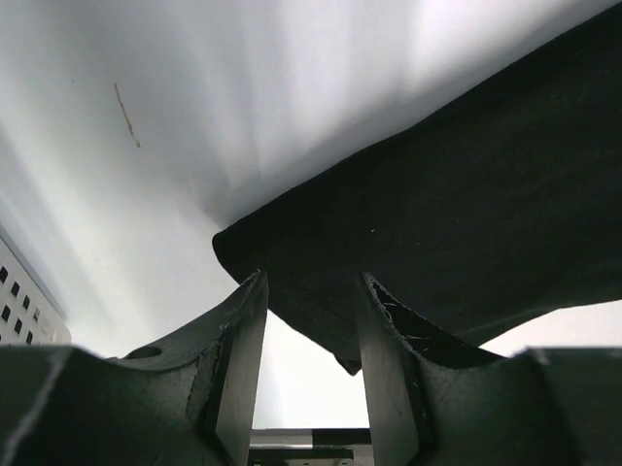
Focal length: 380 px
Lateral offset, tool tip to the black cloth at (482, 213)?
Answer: Around 7.5 centimetres to the right.
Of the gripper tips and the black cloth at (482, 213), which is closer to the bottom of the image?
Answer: The gripper tips are nearer the bottom of the image than the black cloth at (482, 213).
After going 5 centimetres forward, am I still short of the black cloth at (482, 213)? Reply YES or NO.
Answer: NO
